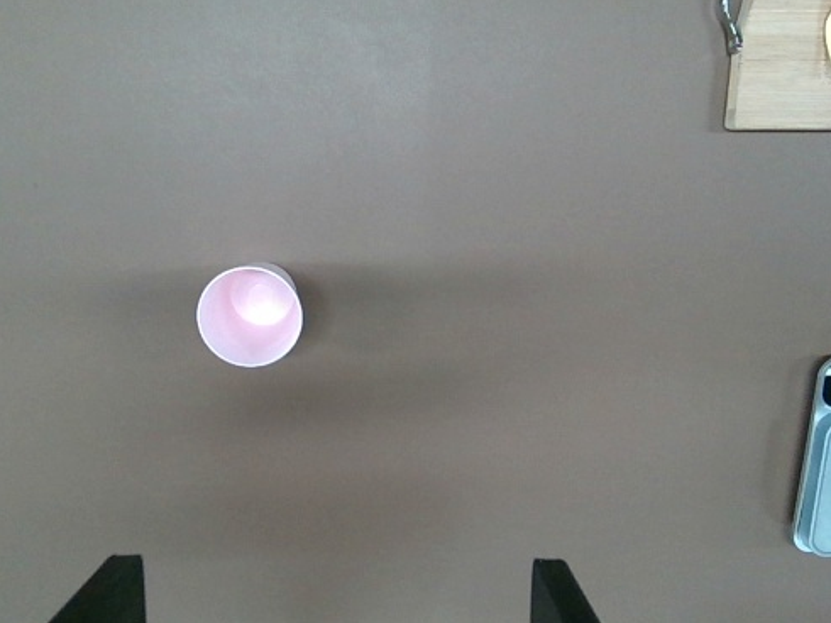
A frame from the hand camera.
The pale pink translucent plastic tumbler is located 41.3 cm from the end effector's fingertips.
